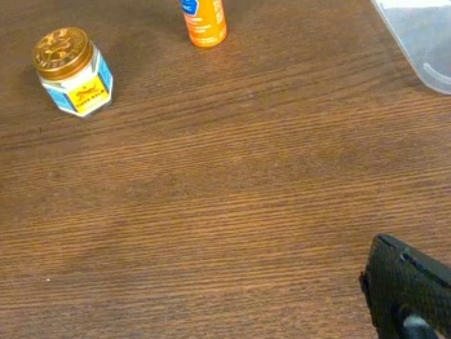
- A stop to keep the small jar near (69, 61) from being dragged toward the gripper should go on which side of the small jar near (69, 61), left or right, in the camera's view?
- right
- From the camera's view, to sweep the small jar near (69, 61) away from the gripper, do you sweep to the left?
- yes
